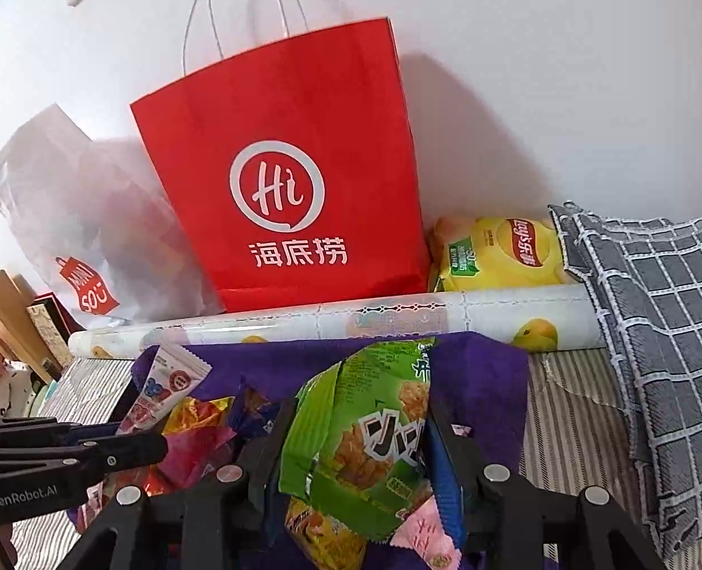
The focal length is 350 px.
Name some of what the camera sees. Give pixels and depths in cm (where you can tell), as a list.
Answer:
- white plastic bag [79, 222]: 27.7 cm
- green crisp packet [367, 436]: 9.3 cm
- yellow crisp bag [503, 255]: 32.2 cm
- red paper bag [287, 182]: 26.7 cm
- checked pillow [694, 357]
- snack stick [163, 385]: 17.2 cm

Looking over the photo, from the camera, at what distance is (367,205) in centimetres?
26.7

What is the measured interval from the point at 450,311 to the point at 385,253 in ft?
0.24

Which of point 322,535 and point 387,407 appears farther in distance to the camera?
point 322,535

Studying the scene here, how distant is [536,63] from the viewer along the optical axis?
0.842 feet

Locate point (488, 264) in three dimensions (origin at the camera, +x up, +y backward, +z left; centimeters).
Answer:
(2.2, -31.7, -13.2)

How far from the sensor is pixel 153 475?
7.13 inches

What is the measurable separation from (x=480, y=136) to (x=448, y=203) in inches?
3.40

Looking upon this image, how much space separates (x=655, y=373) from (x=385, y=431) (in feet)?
0.67

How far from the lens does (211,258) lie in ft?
1.10

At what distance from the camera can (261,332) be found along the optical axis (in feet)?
0.99

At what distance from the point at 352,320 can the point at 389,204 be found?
3.90 inches

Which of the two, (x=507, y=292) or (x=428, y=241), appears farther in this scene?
(x=428, y=241)

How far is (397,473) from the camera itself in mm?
93

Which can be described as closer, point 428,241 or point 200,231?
point 200,231

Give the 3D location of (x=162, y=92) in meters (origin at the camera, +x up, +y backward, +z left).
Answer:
(0.162, -0.222, 0.153)

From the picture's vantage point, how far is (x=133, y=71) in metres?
0.30

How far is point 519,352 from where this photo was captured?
0.24 metres
